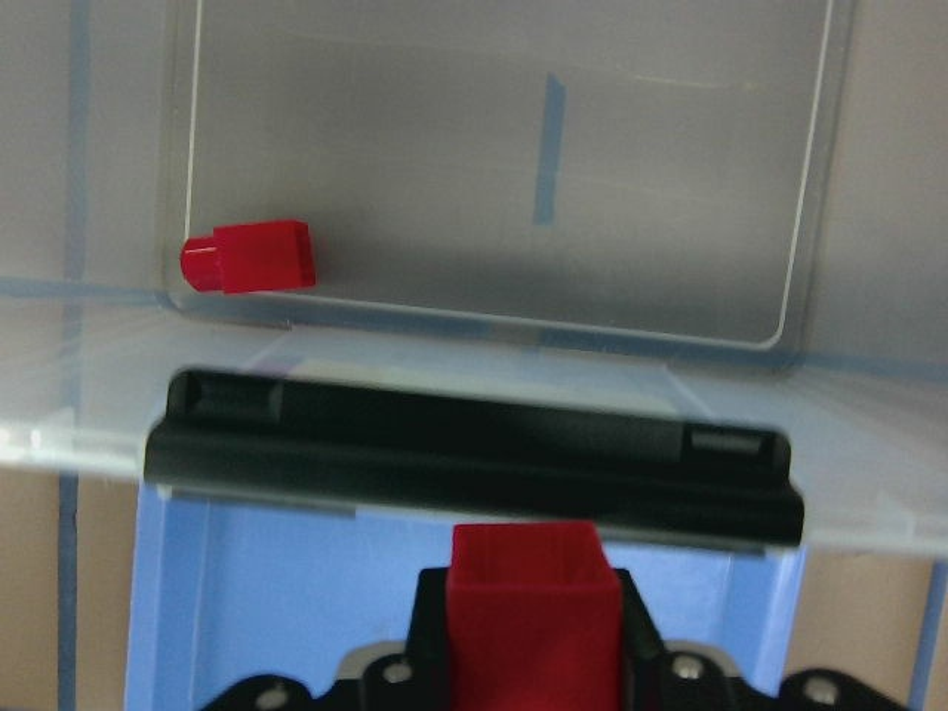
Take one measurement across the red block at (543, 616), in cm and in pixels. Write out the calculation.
True size ≈ 3.3 cm
Edges: (448, 616), (621, 616)
Size in pixels = 621 − 448 = 173 px
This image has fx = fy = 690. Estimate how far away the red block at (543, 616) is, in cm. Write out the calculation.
Depth = focal length × true size ÷ size in pixels = 690 × 3.3 ÷ 173 = 13.2 cm
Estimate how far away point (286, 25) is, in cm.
33.1
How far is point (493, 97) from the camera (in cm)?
33.7
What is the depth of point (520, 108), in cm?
33.8
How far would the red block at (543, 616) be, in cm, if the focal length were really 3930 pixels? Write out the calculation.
Depth = focal length × true size ÷ size in pixels = 3930 × 3.3 ÷ 173 = 75.0 cm
